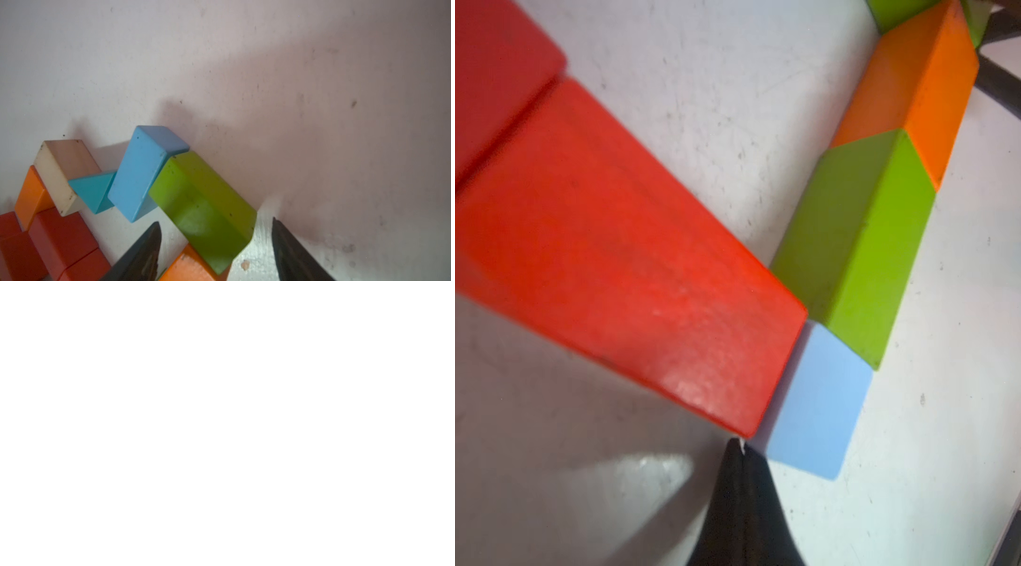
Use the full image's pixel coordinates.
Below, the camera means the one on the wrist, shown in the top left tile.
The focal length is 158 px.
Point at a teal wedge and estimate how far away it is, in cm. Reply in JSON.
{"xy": [93, 190], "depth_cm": 11.9}
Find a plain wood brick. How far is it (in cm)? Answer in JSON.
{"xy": [61, 170], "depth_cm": 13.0}
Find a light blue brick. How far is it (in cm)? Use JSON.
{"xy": [139, 170], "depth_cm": 10.4}
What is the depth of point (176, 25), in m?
0.120
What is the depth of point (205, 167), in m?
0.108
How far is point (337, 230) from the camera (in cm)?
9.3
